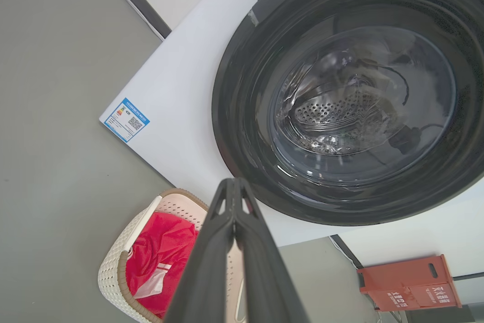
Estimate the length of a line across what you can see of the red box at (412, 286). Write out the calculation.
Physical size: about 43.1 cm
Endpoints: (366, 294), (452, 280)
Size in the image = sqrt((452 - 366)^2 + (294 - 280)^2) = 87 px
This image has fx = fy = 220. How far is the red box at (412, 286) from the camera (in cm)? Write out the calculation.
Distance from the camera = focal length * physical size / size in the image = 220 * 43.1 / 87 = 109.0 cm
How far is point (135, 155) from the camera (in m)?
0.566
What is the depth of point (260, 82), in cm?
36.5
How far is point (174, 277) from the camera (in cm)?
42.6
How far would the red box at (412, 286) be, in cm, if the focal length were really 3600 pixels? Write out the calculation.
Distance from the camera = focal length * physical size / size in the image = 3600 * 43.1 / 87 = 1783.4 cm
